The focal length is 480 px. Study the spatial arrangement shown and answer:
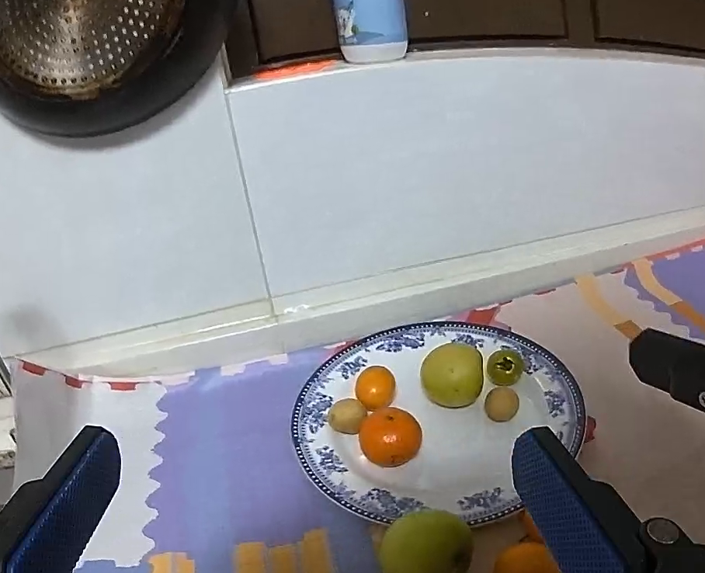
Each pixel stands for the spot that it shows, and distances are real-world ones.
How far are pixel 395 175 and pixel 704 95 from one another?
426mm

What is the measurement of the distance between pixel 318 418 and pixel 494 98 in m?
0.309

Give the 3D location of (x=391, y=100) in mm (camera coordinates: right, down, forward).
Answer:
(34, -152, 370)

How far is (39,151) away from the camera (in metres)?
0.315

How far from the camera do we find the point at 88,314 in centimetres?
38.7

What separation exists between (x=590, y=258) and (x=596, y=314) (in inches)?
2.66

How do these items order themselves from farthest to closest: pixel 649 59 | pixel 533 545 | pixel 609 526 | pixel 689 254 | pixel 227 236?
pixel 689 254 → pixel 649 59 → pixel 227 236 → pixel 533 545 → pixel 609 526

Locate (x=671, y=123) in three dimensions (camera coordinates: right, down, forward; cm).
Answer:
(37.3, -18.8, 44.0)

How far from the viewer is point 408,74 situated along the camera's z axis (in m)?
0.363

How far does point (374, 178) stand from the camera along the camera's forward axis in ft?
1.301

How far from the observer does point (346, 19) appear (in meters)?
0.348

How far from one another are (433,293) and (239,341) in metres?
0.184

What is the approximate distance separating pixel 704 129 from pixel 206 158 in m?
0.576

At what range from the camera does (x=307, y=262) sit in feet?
1.366

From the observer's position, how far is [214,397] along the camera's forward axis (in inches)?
15.52

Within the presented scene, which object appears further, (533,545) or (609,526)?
(533,545)

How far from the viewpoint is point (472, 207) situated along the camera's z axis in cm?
43.0

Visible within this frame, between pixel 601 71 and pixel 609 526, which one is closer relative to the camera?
pixel 609 526

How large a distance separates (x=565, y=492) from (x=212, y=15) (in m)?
0.339

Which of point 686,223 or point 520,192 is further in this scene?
point 686,223

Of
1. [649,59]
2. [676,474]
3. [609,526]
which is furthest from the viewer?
[649,59]

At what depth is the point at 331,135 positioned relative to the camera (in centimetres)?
37.2

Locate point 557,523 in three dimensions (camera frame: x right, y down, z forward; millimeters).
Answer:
(44, 49, 85)
